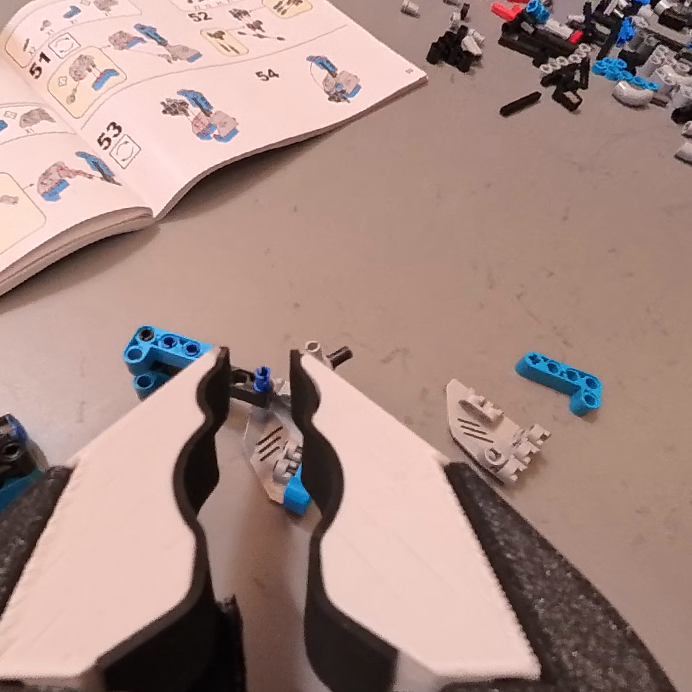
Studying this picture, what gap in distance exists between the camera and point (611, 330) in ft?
0.853

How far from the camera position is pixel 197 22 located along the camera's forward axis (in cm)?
29.6

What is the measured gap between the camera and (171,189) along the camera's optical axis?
0.225 meters

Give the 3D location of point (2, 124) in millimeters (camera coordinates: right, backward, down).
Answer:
(-136, -207, -85)

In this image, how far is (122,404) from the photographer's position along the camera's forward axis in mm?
179

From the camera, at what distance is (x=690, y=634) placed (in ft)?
0.626

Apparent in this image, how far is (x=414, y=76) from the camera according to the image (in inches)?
12.60

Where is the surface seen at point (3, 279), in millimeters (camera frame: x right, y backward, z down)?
(-125, -184, -23)

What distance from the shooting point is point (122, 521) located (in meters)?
0.076

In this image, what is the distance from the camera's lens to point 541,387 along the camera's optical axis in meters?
0.232

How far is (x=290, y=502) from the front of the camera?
0.167m
